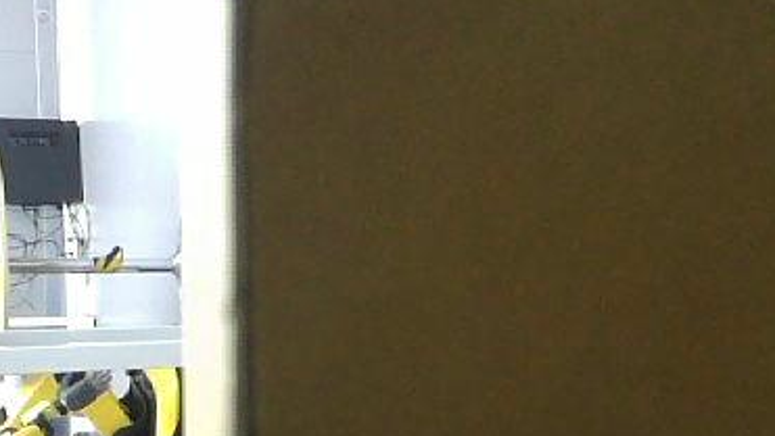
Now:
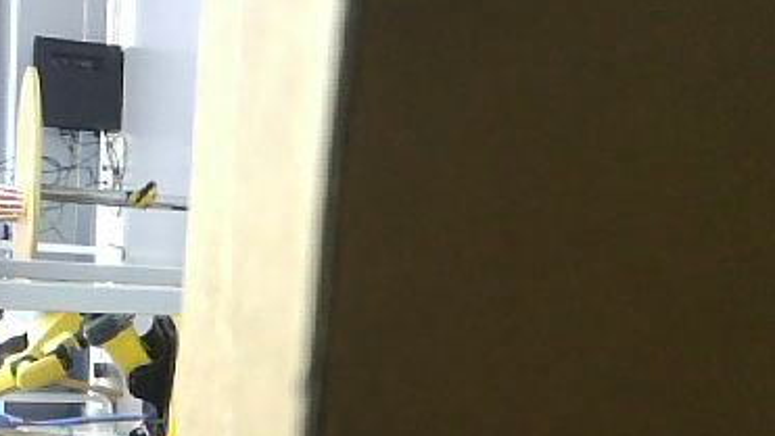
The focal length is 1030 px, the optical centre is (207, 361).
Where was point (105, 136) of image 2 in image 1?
[68, 208]
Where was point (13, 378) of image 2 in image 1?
out of view
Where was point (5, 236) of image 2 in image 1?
out of view
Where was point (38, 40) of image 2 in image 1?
out of view
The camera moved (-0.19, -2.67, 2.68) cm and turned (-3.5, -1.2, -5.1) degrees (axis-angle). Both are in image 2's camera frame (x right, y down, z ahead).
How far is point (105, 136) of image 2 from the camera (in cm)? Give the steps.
In image 1: (68, 208)
Lens distortion: small
With the camera's turn undone = (68, 208) rotated by (3.5, 1.2, 5.1) degrees = (106, 133)
Shift in y = 133 − 136 = -3 px, too small to triangulate
Estimated depth ≈ 583.2 cm
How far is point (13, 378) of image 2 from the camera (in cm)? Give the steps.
In image 1: out of view, so can't triangulate
Estimated depth ≈ 349.5 cm
